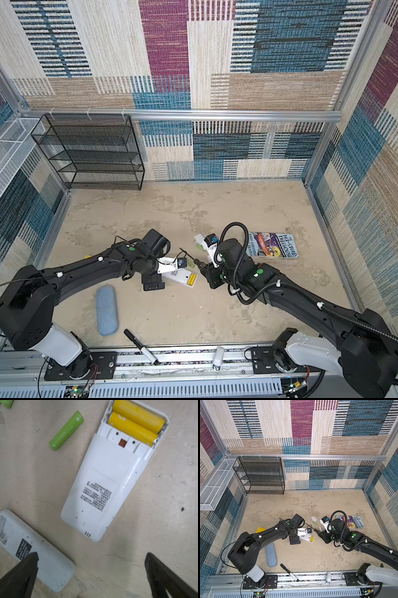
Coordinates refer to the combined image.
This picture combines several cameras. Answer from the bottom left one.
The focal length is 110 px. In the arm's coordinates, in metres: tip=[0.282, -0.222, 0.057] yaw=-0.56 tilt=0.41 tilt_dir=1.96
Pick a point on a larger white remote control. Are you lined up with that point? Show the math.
Larger white remote control: at (103, 496)
Where the gripper would land: (97, 540)
Error right in the image ≈ 0.005 m
Error up in the image ≈ 0.047 m
Image right, in the arm's axes = (cos(yaw), sin(yaw)) = (cos(-0.56), sin(-0.56)) = (0.847, -0.531)
Image up, in the arm's axes = (-sin(yaw), cos(yaw)) = (0.531, 0.847)
Move = error right · image right + error up · image up = 0.005 · (0.847, -0.531) + 0.047 · (0.531, 0.847) = (0.029, 0.037) m
New position = tip + move = (0.282, -0.222) + (0.029, 0.037) = (0.311, -0.185) m
Distance to move = √(0.029² + 0.037²) = 0.047 m
Lined up (within 0.02 m)? 0.047 ≥ 0.02, so no
